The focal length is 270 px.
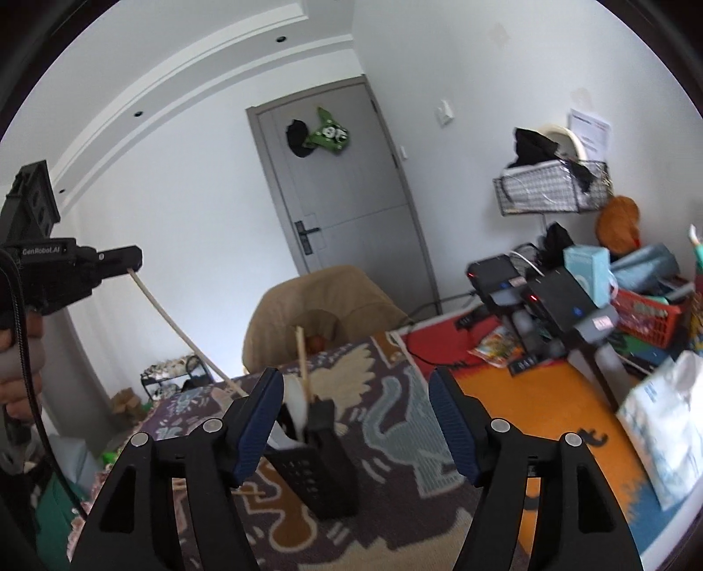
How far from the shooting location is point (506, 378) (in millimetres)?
345

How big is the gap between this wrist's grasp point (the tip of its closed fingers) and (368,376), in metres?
0.36

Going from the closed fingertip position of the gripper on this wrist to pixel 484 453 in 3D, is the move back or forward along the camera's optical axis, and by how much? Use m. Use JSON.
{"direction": "back", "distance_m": 0.064}

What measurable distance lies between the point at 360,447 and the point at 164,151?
2.26 m

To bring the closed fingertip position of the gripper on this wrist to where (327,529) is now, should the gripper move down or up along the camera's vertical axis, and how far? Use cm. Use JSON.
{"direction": "down", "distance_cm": 19.8}

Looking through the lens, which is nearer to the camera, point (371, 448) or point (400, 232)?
point (371, 448)

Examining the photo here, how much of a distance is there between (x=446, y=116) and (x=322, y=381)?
100.1cm

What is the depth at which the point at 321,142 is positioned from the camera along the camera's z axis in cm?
146.5

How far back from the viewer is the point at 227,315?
1.82 metres

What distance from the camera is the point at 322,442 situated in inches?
7.97

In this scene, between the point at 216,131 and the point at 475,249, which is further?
the point at 216,131

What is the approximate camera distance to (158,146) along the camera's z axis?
1.40 meters

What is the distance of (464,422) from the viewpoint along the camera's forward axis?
0.250 ft

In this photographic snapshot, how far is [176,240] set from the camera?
1.63m

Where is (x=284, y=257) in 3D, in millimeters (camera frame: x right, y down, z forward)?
(-473, -302, 1747)

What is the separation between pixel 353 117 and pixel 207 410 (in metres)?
1.82

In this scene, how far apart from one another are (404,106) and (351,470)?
4.969ft

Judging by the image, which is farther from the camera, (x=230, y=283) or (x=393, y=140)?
(x=230, y=283)

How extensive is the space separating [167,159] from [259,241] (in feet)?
3.44

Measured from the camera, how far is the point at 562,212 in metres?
0.37

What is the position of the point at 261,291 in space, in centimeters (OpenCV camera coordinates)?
(-65.2, -7.7, 179.5)

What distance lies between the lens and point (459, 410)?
82mm

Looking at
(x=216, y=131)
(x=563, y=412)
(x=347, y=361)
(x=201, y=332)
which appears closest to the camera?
(x=563, y=412)

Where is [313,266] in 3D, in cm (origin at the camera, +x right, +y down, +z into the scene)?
(-28.6, -24.0, 177.9)

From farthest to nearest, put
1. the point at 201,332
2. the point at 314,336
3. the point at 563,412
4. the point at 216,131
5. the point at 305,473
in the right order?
the point at 201,332
the point at 216,131
the point at 314,336
the point at 563,412
the point at 305,473

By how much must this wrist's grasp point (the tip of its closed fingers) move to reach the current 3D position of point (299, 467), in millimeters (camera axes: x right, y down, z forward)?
(-49, 102, 65)

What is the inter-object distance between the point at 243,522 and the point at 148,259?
2131 millimetres
